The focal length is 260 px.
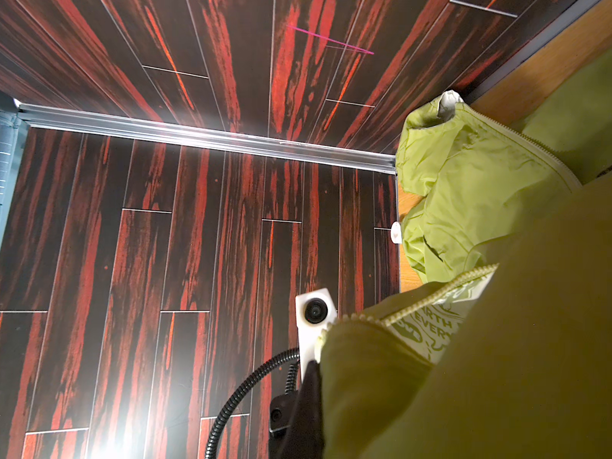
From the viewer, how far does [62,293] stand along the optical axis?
619 mm

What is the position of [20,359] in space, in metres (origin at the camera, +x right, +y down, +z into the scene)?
(-0.610, 0.261, 0.591)

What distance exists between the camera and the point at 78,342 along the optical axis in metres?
0.611

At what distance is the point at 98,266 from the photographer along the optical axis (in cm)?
63.8

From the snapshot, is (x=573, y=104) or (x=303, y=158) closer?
(x=573, y=104)

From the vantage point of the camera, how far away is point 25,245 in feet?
2.035

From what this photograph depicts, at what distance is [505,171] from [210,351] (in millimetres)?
702

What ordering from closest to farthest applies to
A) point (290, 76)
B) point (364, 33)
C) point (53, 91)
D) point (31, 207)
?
point (364, 33) < point (290, 76) < point (53, 91) < point (31, 207)

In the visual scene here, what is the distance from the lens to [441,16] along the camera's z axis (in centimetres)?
34.3

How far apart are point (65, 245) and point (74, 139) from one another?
0.809 feet

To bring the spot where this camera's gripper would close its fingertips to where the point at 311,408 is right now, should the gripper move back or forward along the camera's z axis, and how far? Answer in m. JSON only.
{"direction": "back", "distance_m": 0.026}

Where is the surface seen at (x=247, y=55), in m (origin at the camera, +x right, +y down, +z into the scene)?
(-0.096, -0.275, 0.434)

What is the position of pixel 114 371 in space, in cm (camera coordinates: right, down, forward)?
(-43.4, 30.3, 61.5)

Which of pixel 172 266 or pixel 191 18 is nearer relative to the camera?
pixel 191 18

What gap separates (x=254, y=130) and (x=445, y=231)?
20.15 inches

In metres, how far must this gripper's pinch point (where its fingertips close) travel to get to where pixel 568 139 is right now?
0.387

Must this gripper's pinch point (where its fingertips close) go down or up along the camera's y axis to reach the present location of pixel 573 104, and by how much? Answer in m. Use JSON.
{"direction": "up", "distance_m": 0.184}

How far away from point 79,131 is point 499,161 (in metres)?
0.910

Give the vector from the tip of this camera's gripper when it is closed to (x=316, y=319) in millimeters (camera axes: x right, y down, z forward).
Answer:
(6, 25, 133)

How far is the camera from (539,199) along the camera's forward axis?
30.3cm

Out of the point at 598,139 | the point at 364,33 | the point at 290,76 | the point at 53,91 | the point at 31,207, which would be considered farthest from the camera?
the point at 31,207

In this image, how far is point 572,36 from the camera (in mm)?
306

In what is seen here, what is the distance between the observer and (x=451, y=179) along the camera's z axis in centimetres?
41.6

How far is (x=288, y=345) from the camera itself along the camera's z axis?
688 millimetres

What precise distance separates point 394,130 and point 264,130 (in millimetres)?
339

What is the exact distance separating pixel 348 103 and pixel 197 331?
24.34 inches

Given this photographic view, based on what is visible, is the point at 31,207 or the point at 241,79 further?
the point at 31,207
